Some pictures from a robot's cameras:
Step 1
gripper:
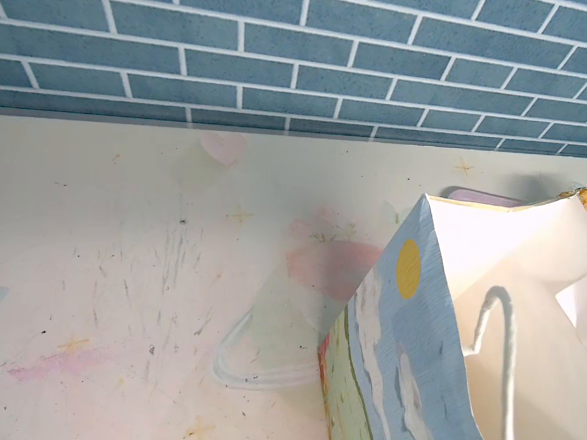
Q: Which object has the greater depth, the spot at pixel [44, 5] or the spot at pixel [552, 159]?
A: spot at pixel [552, 159]
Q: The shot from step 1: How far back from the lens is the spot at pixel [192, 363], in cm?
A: 42.4
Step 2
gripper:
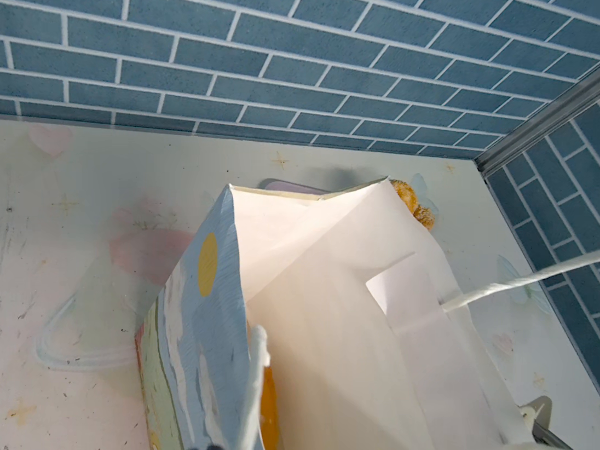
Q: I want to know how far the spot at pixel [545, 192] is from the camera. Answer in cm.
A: 84.4
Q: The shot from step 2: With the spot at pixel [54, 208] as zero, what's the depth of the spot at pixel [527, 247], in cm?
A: 48.2
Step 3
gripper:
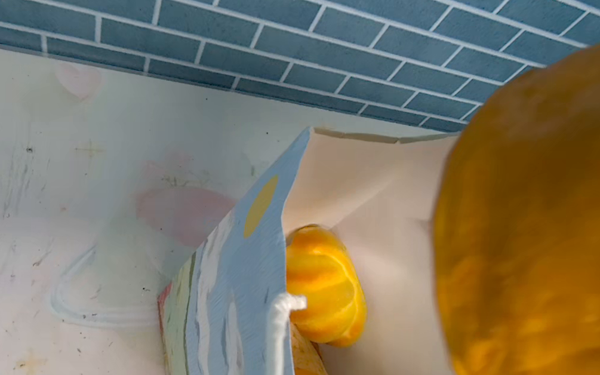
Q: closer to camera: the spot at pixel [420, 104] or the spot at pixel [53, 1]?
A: spot at pixel [53, 1]
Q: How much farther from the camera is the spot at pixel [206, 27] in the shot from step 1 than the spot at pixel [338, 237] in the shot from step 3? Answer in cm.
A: 19.6
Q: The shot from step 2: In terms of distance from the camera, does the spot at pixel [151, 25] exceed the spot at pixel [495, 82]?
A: No
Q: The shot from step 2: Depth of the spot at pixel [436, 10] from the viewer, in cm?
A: 53.1
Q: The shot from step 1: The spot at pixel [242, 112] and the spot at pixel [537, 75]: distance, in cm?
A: 39.2
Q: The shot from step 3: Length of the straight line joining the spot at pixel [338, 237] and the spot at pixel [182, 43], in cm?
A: 34.8
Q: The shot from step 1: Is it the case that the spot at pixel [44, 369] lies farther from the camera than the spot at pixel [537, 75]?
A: No
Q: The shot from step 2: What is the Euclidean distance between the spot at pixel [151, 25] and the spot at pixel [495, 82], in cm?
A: 55.6
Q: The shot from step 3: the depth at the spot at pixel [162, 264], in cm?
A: 39.8
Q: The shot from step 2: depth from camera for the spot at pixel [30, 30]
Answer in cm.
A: 34.7
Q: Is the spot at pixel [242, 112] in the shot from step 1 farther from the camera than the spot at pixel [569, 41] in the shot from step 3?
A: No
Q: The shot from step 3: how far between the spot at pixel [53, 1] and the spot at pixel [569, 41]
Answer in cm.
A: 67.9
